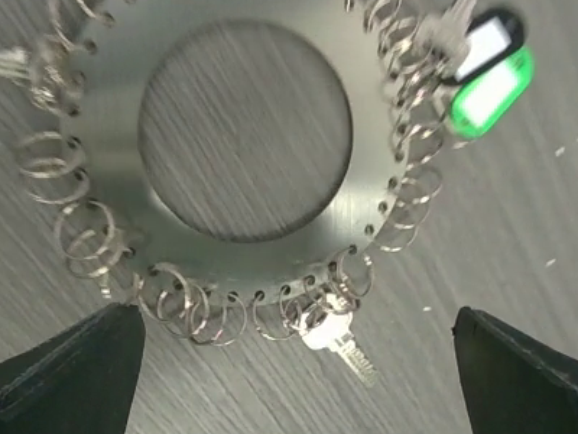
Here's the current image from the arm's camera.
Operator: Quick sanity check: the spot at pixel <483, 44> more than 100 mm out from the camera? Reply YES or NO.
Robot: YES.
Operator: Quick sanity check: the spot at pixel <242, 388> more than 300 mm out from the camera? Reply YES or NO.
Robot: NO.
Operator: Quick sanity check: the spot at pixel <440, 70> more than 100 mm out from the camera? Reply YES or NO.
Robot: YES.
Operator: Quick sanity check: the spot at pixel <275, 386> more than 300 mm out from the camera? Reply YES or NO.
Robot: NO.
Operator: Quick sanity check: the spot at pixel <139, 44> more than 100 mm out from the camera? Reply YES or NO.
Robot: YES.
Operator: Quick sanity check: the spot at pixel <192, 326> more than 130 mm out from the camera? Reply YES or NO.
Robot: YES.
